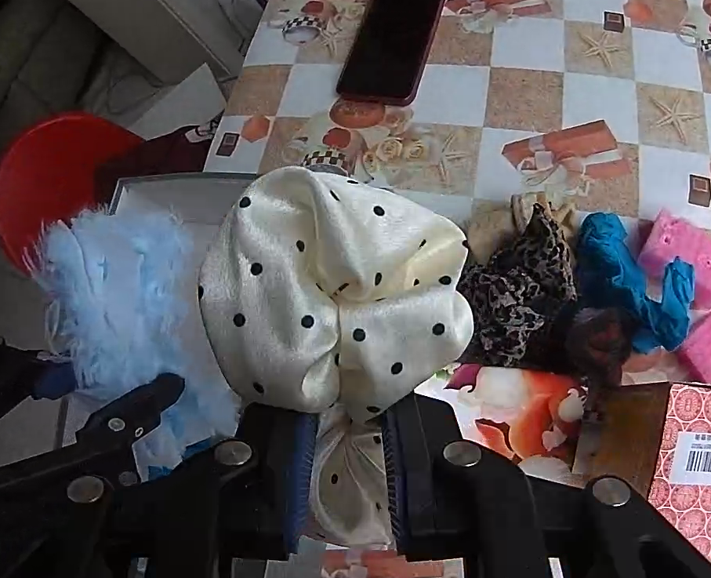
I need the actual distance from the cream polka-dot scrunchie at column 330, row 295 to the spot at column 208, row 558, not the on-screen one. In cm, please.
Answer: 5.5 cm
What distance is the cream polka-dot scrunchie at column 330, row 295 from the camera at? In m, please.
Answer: 0.095 m
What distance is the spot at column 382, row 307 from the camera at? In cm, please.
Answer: 9.4 cm
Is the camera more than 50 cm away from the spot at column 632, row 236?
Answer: No
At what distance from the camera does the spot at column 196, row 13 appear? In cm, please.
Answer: 101.8 cm
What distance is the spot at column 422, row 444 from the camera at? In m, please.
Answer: 0.088 m
